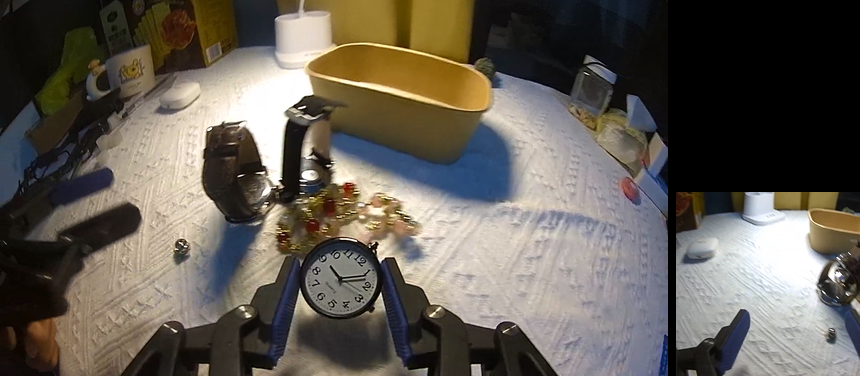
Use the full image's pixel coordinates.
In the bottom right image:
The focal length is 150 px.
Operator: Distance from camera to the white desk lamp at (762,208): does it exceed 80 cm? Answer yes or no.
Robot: no
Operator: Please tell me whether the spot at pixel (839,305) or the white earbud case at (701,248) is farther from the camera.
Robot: The white earbud case at (701,248) is more distant.
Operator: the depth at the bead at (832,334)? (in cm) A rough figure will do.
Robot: I'd say 14 cm.
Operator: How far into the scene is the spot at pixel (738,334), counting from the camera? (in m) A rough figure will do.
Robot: 0.10 m or so.
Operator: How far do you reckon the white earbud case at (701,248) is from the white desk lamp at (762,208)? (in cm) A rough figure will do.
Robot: Estimated: 22 cm.
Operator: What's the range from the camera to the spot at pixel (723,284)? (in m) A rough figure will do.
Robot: Roughly 0.21 m from the viewpoint.
